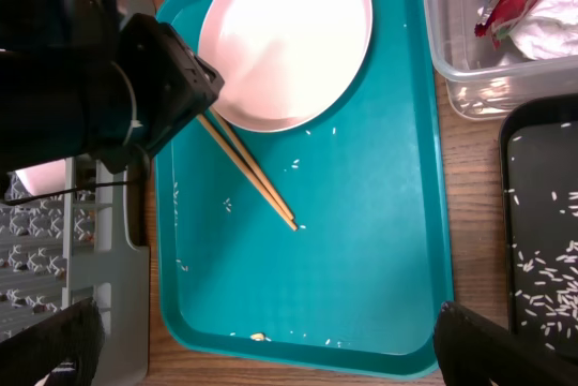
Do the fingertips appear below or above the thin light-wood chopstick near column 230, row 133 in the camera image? below
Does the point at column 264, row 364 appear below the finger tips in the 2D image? yes
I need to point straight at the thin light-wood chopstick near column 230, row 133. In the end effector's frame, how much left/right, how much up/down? left 1.6 inches, down 1.1 inches
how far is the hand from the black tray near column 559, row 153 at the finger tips 10.6 inches
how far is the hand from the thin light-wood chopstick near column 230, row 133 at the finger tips 11.9 inches
